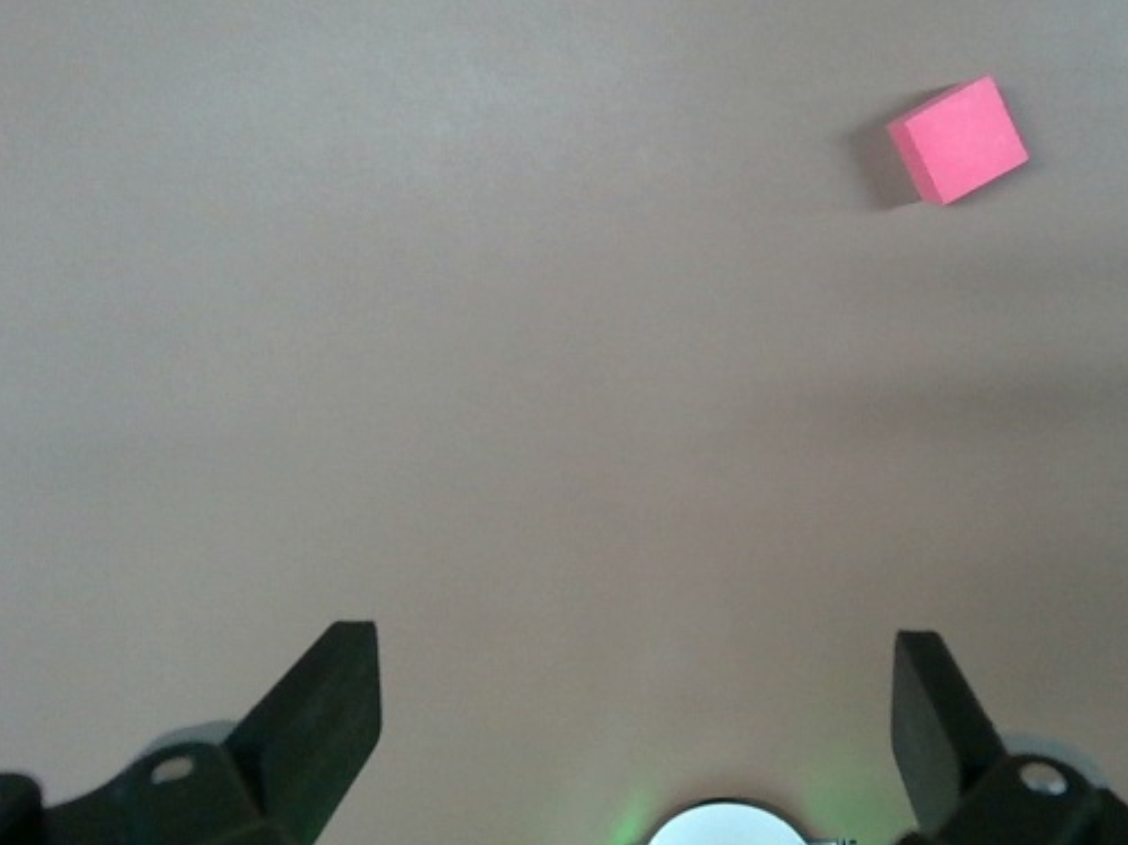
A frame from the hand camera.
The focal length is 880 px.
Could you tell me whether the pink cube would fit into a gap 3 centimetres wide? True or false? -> False.
